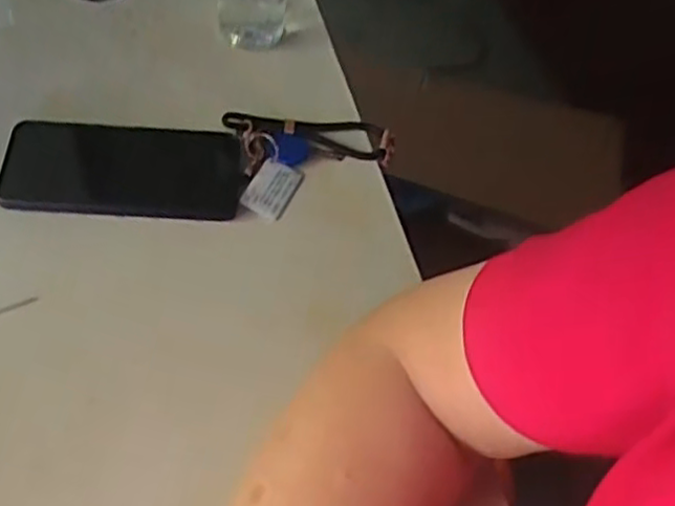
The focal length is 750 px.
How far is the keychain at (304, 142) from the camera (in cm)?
55.6
